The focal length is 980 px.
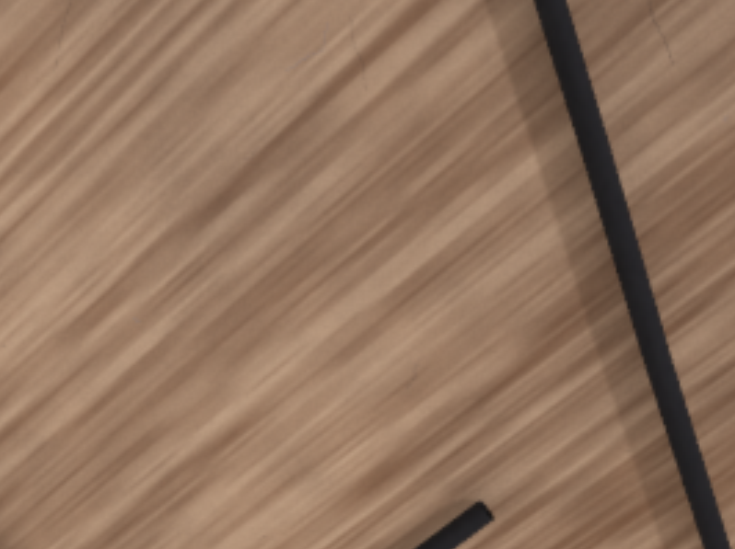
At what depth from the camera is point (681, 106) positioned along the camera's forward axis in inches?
8.52

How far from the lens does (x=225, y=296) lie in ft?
0.720

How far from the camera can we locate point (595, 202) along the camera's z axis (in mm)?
221

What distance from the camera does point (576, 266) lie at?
0.225m

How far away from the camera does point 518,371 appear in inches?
9.13

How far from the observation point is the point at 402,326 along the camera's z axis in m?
0.226
